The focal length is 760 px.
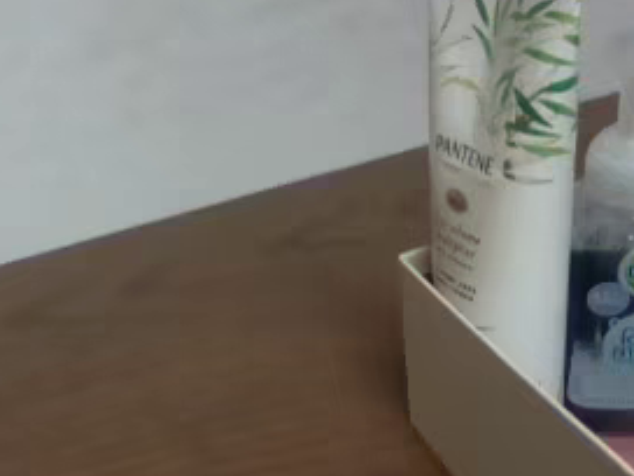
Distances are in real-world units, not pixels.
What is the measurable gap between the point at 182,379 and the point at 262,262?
0.13 metres

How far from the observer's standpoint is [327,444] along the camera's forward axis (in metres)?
0.36

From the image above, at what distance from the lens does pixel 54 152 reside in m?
0.56

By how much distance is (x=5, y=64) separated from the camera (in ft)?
1.72

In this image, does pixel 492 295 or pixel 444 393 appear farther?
pixel 444 393

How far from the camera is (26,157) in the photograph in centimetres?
55.5

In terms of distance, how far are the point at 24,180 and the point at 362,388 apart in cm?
32.3

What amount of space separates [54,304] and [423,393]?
0.28 m

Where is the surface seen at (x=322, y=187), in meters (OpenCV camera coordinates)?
(0.002, -0.039, 0.623)

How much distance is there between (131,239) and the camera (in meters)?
0.58

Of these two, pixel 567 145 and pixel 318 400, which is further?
pixel 318 400

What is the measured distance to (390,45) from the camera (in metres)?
0.63

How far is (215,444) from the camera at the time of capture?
14.32 inches

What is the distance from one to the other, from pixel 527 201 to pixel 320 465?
0.516 feet

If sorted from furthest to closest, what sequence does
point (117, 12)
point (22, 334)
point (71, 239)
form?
point (71, 239) → point (117, 12) → point (22, 334)

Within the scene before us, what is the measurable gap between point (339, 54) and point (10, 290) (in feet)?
1.02

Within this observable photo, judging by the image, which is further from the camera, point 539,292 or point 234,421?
point 234,421

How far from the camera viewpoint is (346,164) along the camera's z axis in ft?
2.16

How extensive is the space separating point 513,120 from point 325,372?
197mm

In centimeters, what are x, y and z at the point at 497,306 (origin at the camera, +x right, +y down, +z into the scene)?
(6.2, 2.5, 27.8)

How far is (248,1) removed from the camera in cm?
57.5

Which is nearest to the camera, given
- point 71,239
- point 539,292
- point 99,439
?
point 539,292

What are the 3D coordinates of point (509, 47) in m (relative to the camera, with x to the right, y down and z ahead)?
(0.056, -0.056, 0.247)
